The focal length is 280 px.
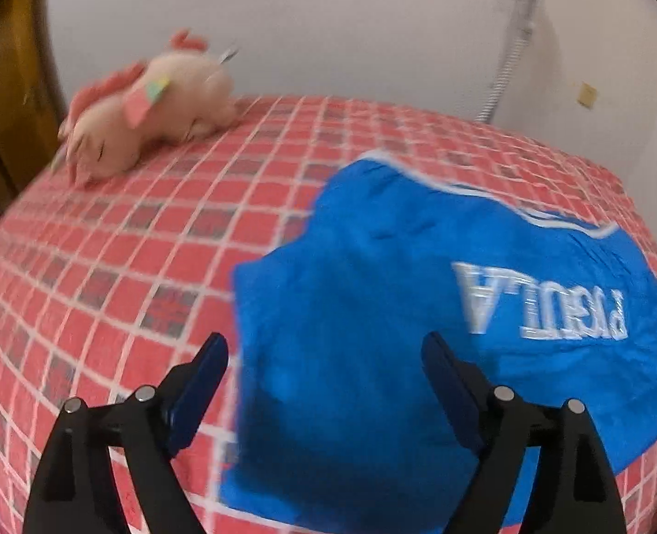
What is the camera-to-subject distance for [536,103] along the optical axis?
2.211 ft

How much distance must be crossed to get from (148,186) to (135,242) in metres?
0.105

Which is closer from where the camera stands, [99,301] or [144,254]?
[99,301]

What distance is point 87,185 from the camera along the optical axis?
0.310 m

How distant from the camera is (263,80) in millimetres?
785

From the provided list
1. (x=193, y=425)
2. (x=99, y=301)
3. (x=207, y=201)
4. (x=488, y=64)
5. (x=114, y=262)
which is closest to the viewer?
(x=193, y=425)

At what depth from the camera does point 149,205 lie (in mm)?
278

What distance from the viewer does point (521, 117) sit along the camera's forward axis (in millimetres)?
735

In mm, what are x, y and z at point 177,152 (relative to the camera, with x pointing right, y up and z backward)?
(-226, 171, -356)

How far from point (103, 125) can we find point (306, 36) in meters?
0.701

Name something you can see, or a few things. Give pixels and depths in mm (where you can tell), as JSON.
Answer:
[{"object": "blue padded jacket", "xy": [370, 312]}, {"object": "pink plush toy", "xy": [148, 108], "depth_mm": 272}, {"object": "red checked cover", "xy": [107, 284], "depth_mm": 207}]

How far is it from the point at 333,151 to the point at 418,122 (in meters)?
0.209

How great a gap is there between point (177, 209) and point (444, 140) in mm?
404

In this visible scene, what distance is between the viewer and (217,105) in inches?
14.32

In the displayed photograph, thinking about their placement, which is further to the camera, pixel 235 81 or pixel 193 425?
pixel 235 81

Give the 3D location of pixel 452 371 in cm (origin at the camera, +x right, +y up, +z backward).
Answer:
(4.2, -3.5, -8.5)

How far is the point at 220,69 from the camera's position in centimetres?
34.2

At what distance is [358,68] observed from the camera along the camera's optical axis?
0.727 m
